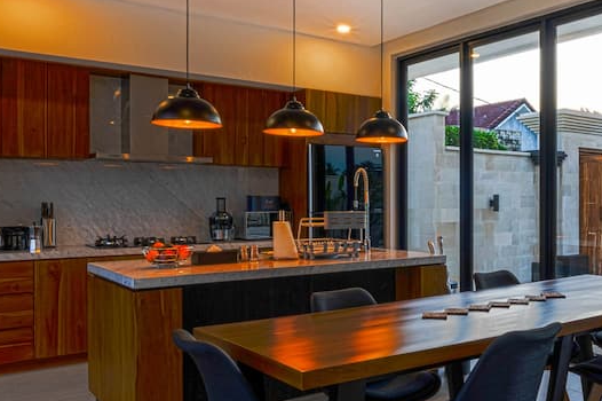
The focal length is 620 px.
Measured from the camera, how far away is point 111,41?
5.62 metres

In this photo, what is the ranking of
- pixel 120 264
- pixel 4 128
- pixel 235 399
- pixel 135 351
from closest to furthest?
1. pixel 235 399
2. pixel 135 351
3. pixel 120 264
4. pixel 4 128

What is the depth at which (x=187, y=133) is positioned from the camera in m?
5.96

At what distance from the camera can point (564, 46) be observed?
4.63 metres

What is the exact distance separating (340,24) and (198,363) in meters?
4.58

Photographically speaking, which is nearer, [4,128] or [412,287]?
[412,287]

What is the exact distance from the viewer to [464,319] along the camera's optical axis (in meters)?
2.54

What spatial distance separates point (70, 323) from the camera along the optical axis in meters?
5.34

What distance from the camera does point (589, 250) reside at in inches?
174

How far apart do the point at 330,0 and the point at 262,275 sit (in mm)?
2620

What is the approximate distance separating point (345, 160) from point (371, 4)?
5.28ft

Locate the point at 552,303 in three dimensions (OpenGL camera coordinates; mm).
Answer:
(1224, -503, -2842)

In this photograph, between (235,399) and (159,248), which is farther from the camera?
(159,248)

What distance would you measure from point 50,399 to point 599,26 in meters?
4.64

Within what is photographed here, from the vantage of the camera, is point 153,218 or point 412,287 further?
point 153,218

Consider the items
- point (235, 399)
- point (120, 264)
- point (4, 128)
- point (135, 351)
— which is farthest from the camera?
point (4, 128)

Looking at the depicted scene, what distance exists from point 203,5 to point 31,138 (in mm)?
1718

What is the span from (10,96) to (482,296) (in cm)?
411

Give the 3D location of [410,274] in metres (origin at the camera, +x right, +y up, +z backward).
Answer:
(0.80, -0.53, -4.43)

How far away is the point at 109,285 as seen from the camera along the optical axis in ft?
12.8

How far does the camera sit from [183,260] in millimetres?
4162

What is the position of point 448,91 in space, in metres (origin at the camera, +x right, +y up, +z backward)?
(1.44, 1.07, -5.90)

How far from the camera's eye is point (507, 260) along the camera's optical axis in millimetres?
5226
